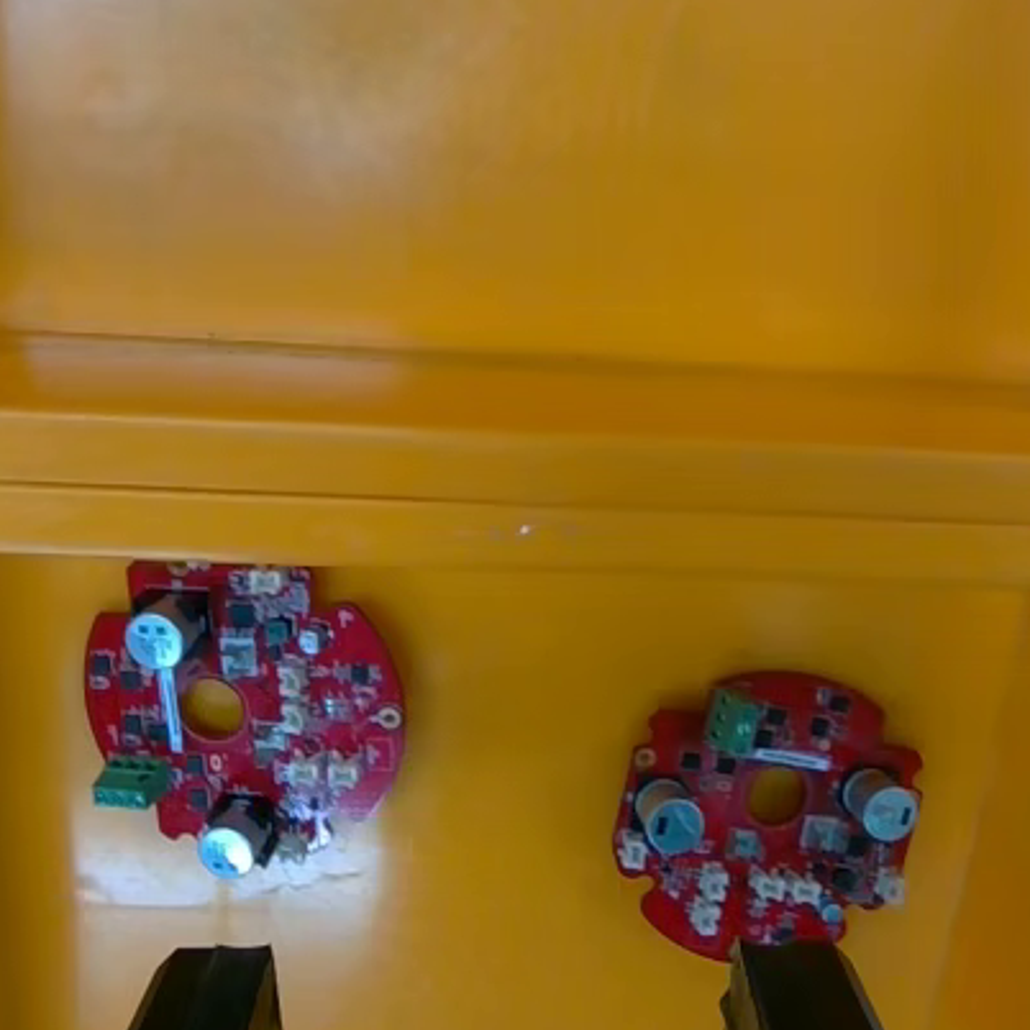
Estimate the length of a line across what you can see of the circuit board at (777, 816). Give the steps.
Actual size ≈ 8.4 cm
Edge pixels: (618, 816), (915, 816)
Apparent size = 915 - 618 = 297 px
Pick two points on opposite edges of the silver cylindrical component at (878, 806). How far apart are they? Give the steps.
Actual size ≈ 1.6 cm
Edge pixels: (860, 825), (900, 785)
Apparent size = √((900 - 860)² + (825 - 785)²) = 57 px
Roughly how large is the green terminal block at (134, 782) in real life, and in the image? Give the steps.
Actual size ≈ 1.9 cm
Edge pixels: (96, 782), (167, 782)
Apparent size = 167 - 96 = 71 px
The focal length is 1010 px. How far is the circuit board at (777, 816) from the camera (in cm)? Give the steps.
Distance from the camera = focal length × actual size / apparent size = 1010 × 8.4 / 297 = 28.6 cm
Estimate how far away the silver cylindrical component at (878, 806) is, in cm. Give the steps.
Distance from the camera = focal length × actual size / apparent size = 1010 × 1.6 / 57 = 28.4 cm
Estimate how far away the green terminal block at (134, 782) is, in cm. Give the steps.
Distance from the camera = focal length × actual size / apparent size = 1010 × 1.9 / 71 = 27.0 cm
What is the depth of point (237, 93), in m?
0.238
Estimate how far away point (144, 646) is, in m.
0.255
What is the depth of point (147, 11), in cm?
23.2
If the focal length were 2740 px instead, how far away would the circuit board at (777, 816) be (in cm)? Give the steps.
Distance from the camera = focal length × actual size / apparent size = 2740 × 8.4 / 297 = 77.5 cm
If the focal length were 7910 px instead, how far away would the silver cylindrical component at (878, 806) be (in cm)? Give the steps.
Distance from the camera = focal length × actual size / apparent size = 7910 × 1.6 / 57 = 222.0 cm
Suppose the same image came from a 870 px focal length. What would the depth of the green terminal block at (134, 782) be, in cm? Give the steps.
Distance from the camera = focal length × actual size / apparent size = 870 × 1.9 / 71 = 23.3 cm
